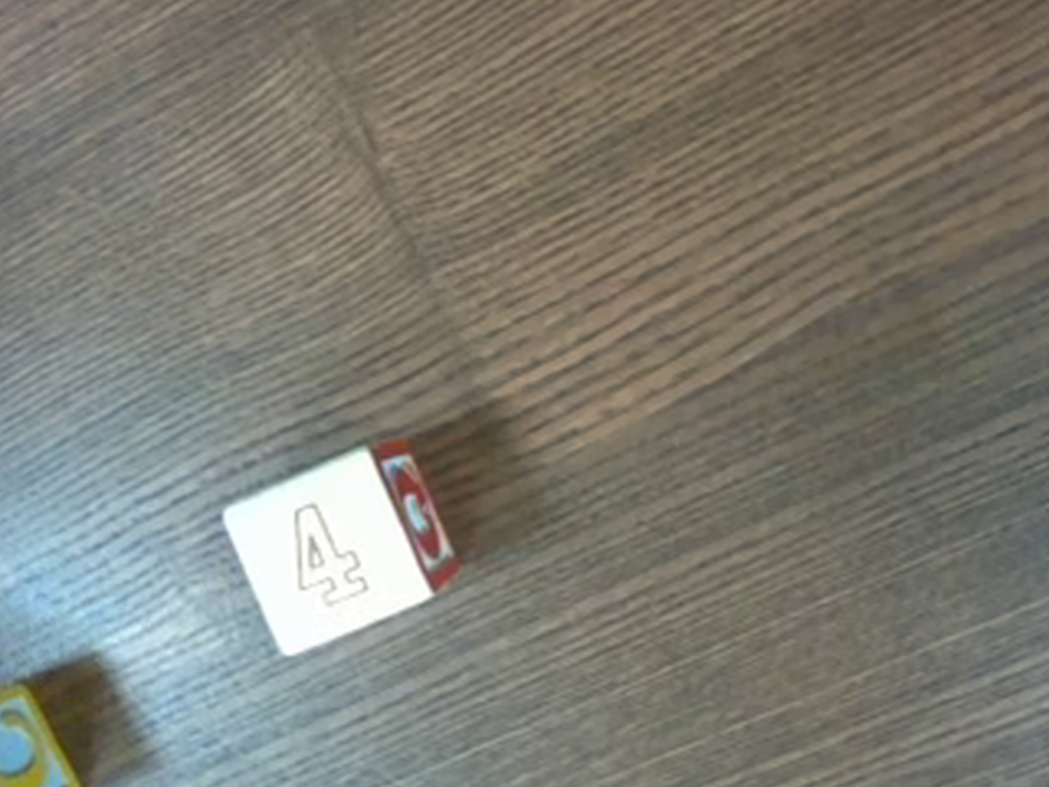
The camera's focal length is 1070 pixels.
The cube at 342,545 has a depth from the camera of 0.188 m.
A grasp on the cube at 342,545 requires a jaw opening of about 0.036 m.
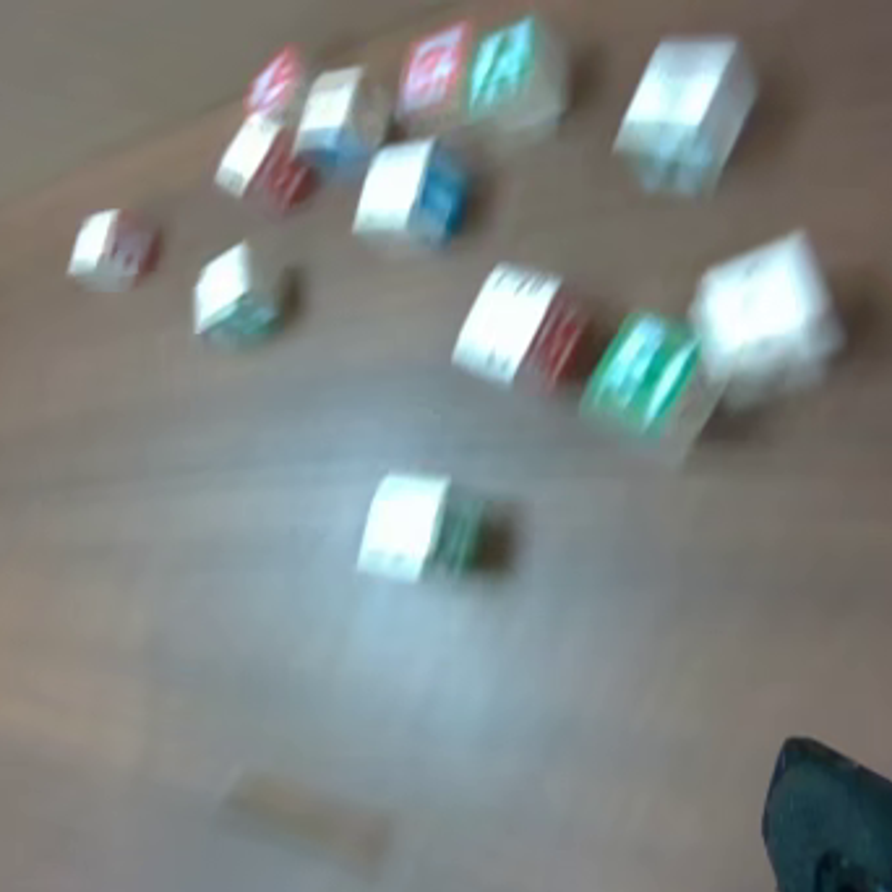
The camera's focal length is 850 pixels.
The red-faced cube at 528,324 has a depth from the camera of 0.308 m.
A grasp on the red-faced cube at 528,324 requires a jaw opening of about 0.044 m.
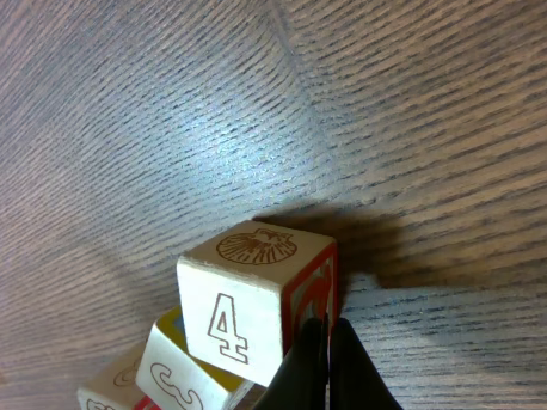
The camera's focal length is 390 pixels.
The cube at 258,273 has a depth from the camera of 0.087 m.
